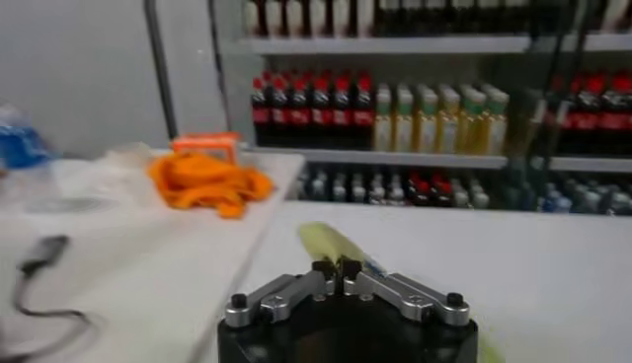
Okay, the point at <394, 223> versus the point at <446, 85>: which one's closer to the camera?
The point at <394, 223>.

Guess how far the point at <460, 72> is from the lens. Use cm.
126.3 centimetres.

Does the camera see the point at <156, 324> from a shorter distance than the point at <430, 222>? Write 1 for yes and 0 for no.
1

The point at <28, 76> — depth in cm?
183.5 centimetres.

